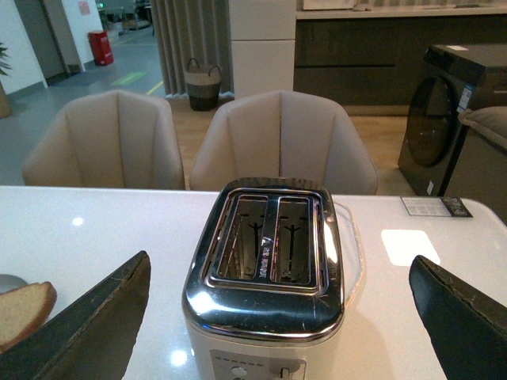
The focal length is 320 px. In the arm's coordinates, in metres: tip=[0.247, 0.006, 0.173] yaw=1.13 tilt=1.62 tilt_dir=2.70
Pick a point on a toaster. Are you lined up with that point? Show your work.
Toaster: at (269, 317)
Where the gripper would land if lowered vertically: below the picture
Offset right in the picture ≈ 0.001 m
Offset up in the picture ≈ 0.115 m
Picture right, in the arm's axes = (cos(yaw), sin(yaw)) = (cos(1.13), sin(1.13)) = (0.427, 0.904)
Picture up, in the arm's axes = (-sin(yaw), cos(yaw)) = (-0.904, 0.427)
Move = offset right × picture right + offset up × picture up = 0.001 × (0.427, 0.904) + 0.115 × (-0.904, 0.427) = (-0.104, 0.050) m
Goal = tip + move = (0.247, 0.006) + (-0.104, 0.050) = (0.143, 0.056) m
Distance to move = √((-0.104)² + 0.050²) = 0.115 m
Lined up (within 0.02 m)? 0.115 ≥ 0.02, so no
